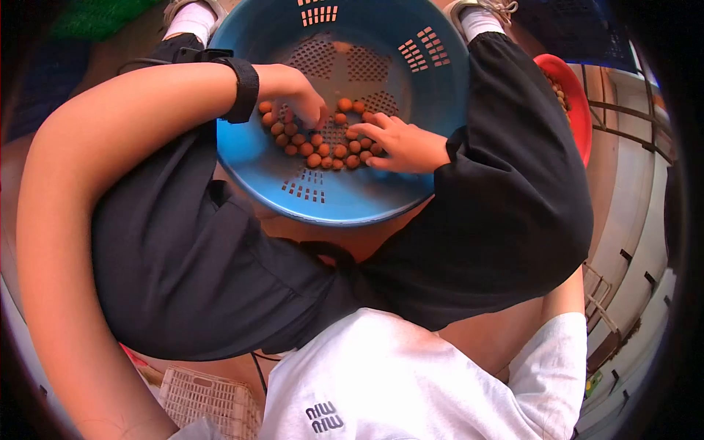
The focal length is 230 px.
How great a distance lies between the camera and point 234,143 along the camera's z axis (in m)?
0.27

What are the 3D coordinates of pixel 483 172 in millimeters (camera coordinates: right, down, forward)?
(102, -32, 131)

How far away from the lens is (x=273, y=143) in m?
0.35

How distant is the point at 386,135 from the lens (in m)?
0.27

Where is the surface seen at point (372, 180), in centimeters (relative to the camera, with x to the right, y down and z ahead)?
(5.7, -6.2, 36.3)

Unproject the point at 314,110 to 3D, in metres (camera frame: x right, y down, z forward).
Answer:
(-0.029, -0.137, 0.262)

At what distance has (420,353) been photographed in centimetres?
20.0

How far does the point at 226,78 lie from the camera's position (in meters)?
0.13

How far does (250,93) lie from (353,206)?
0.21 meters

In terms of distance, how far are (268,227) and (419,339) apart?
335 millimetres

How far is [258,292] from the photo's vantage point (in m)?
0.15

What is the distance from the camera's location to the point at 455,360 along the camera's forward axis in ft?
0.61

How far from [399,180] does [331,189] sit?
4.27 inches

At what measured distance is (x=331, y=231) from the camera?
463 millimetres

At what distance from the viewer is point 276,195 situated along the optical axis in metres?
0.29
